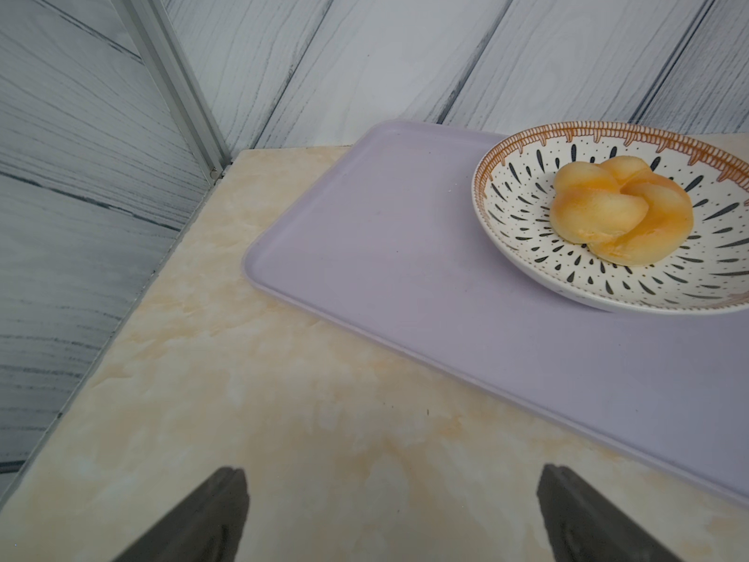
wrist frame vert delta from the gripper's centerline to the bread roll located at (618, 212) ... 4 cm up
the patterned bowl located at (531, 271) in-plane gripper correction ... 9 cm right; 1 cm up
the bread roll located at (618, 212) horizontal offset from tool tip ... 16 cm right
end-effector offset to the lilac tray located at (385, 252) ... 0 cm right; 0 cm up; 17 cm forward
